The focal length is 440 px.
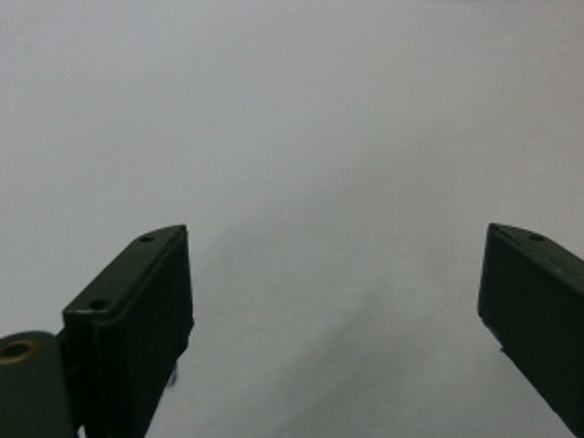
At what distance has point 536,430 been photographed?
0.385 feet

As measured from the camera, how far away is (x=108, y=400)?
6.8 cm

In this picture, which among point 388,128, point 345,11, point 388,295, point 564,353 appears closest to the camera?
point 564,353

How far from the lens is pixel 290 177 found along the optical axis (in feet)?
0.588

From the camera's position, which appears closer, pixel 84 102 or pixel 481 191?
pixel 481 191

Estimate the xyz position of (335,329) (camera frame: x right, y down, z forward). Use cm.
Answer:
(1.4, 3.6, 14.4)

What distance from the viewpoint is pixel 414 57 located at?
0.636 feet

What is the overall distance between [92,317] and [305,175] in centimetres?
12.1

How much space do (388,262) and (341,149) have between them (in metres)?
0.053

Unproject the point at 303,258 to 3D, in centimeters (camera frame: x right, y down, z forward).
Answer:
(0.4, 1.4, 15.9)

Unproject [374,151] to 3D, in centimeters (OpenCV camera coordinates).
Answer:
(3.3, -2.7, 17.4)

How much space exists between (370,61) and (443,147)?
0.193ft

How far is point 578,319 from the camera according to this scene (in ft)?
0.224

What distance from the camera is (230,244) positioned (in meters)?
0.171

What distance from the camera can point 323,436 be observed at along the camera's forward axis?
0.130 meters

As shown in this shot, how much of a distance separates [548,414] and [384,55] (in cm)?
15.4

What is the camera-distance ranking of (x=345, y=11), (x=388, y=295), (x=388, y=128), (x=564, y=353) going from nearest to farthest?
(x=564, y=353) < (x=388, y=295) < (x=388, y=128) < (x=345, y=11)

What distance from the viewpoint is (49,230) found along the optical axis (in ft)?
0.648

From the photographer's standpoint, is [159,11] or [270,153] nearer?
[270,153]

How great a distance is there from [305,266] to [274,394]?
0.144ft

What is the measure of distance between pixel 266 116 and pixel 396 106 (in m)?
0.057

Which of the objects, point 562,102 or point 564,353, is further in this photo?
point 562,102

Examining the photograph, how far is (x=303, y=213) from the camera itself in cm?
16.8
